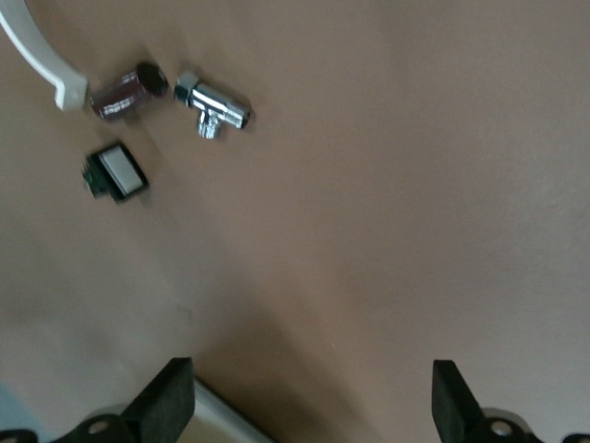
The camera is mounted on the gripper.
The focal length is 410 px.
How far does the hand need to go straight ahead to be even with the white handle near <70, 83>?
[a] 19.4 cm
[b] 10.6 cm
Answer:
a
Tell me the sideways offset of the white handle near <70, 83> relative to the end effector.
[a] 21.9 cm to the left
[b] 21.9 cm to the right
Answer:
a
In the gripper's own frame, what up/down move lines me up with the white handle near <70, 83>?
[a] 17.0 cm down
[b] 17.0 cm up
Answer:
b
